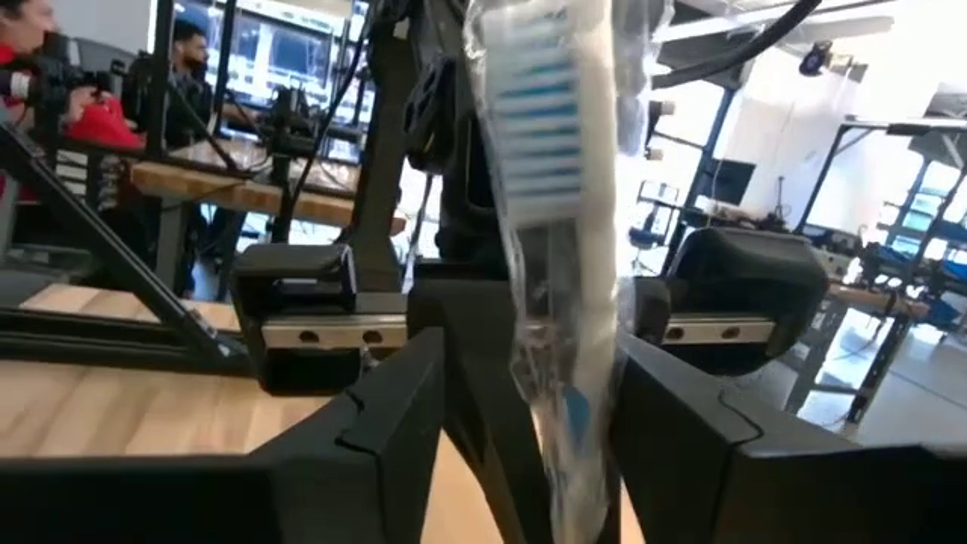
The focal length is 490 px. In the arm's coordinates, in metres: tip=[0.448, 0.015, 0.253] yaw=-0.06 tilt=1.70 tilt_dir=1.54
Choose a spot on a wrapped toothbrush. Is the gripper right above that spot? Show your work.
Wrapped toothbrush: at (567, 197)
Where the gripper would land: (504, 443)
Error right in the picture ~ -0.003 m
Error up in the picture ~ -0.016 m, after correcting for the viewing angle (in raw pixels, the point is above the landing spot)
Picture right, in the arm's axes = (cos(yaw), sin(yaw)) = (cos(-0.06), sin(-0.06)) = (0.998, -0.060)
Picture up, in the arm's axes = (-sin(yaw), cos(yaw)) = (0.060, 0.998)
Move = error right * picture right + error up * picture up = -0.003 * (0.998, -0.060) + (-0.016) * (0.060, 0.998) = (-0.004, -0.016) m
Target = tip + move = (0.448, 0.015) + (-0.004, -0.016) = (0.444, -0.001) m
Distance to move = sqrt((-0.004)**2 + (-0.016)**2) = 0.016 m
Lined up (within 0.02 m)? 0.016 < 0.02, so yes
